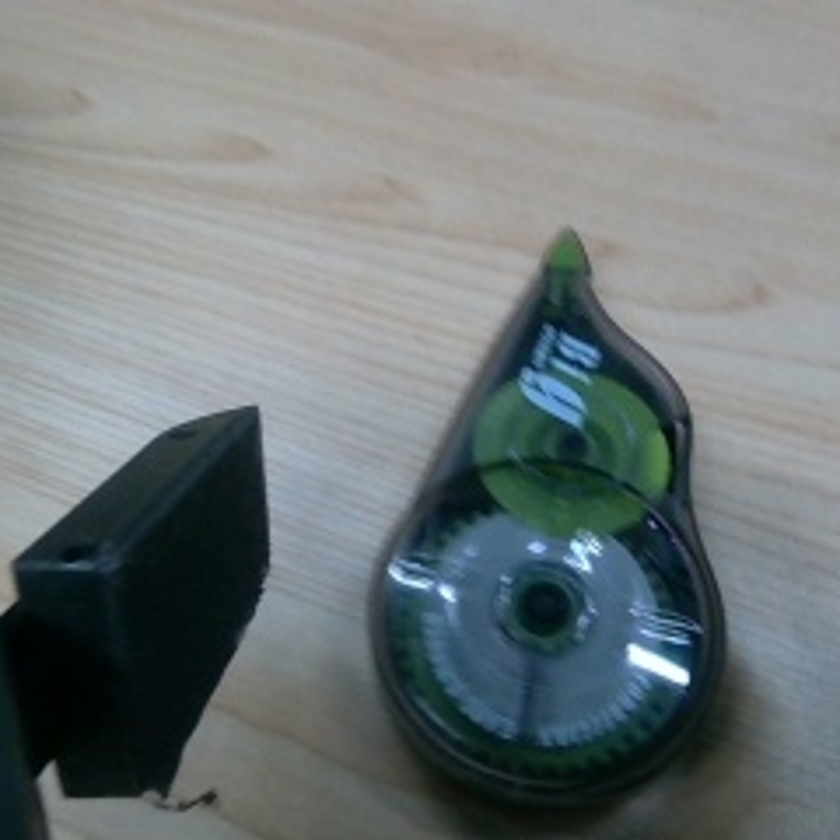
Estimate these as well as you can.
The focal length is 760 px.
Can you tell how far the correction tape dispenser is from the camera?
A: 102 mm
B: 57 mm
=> A
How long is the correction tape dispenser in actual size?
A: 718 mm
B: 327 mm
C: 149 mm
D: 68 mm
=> D
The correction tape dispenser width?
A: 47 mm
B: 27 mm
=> A
